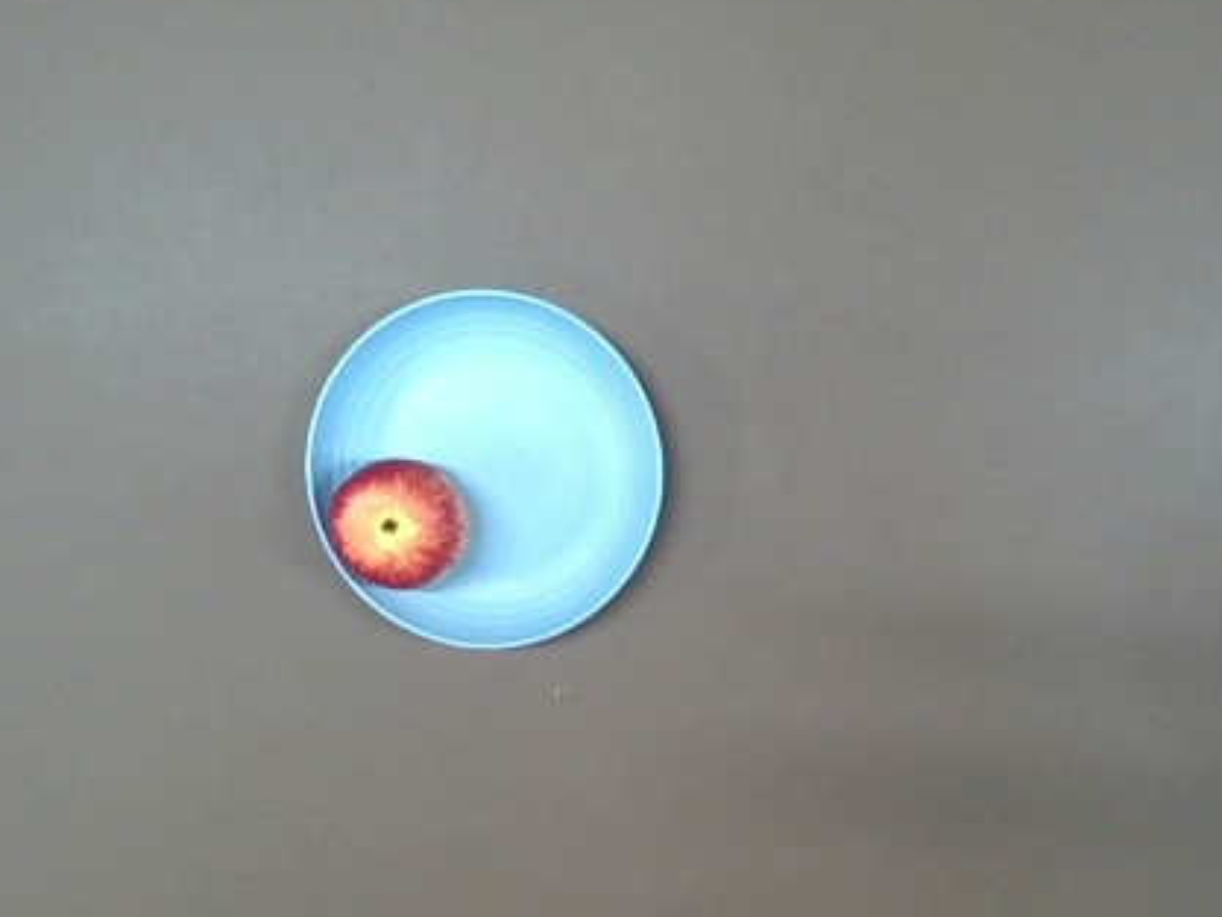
I'd like to know the width of the blue plate.
[1] 6.5 cm [2] 11.3 cm [3] 19.7 cm
=> 3
Looking at the apple at (397, 514), how wide is it?
[1] 5.1 cm [2] 7.2 cm
=> 2
Give the depth of the blue plate relative to the camera.
[1] 64.0 cm [2] 42.2 cm
=> 1
Tell me how far into the scene the apple at (397, 514) sits, measured from the camera.
[1] 59.4 cm [2] 83.2 cm
=> 1
